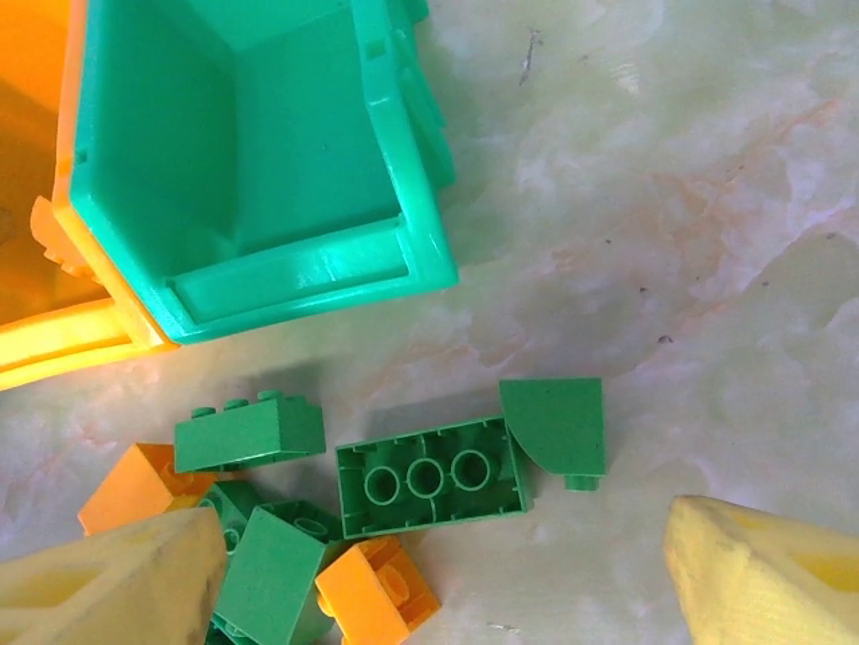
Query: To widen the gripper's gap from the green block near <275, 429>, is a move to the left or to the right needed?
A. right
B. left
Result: A
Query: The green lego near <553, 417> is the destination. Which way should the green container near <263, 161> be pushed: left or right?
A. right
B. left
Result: A
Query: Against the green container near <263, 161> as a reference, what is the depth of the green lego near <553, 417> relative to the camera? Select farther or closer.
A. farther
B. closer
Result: B
